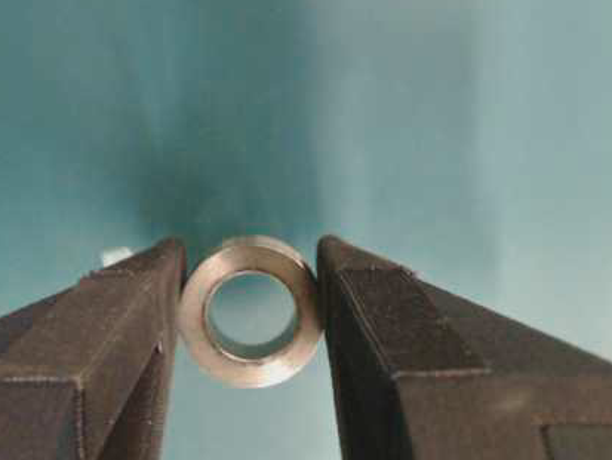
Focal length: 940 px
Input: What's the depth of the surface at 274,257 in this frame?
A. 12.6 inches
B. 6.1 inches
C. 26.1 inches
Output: B
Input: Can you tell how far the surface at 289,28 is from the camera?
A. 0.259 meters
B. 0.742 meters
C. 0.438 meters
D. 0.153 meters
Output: D
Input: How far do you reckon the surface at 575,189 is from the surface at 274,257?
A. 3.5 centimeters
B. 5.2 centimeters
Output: B
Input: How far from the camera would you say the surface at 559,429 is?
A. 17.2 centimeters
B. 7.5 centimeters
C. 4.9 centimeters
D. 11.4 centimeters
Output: B
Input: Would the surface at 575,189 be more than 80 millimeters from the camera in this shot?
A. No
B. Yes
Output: B
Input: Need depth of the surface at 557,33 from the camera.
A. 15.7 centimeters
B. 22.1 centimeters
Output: A
